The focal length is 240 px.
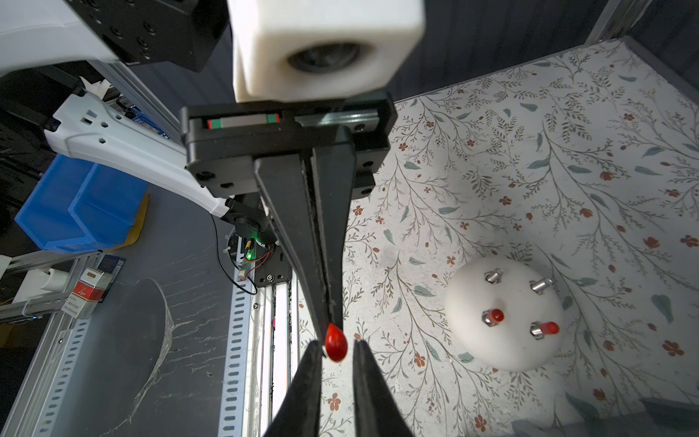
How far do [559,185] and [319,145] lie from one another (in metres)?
0.473

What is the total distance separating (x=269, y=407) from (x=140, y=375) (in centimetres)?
26.3

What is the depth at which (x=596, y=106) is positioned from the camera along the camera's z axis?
17.43 inches

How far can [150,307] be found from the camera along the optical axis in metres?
0.495

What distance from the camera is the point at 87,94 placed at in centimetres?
26.1

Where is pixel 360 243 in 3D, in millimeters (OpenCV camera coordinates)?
(38, 48, 443)

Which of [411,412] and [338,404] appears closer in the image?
[411,412]

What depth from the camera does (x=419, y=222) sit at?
432 mm

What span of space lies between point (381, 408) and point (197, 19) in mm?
172

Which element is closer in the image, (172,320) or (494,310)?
(494,310)

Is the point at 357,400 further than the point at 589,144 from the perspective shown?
No

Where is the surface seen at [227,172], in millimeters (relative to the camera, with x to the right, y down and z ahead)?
(-49, -17, 108)

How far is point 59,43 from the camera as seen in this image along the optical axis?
159 mm

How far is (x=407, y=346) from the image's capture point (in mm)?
355

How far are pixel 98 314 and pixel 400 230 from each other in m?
0.650

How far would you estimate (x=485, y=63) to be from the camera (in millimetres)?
545

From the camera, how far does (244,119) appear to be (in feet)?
0.337

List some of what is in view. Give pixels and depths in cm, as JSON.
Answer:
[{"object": "white dome", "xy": [502, 351], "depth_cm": 24.8}]
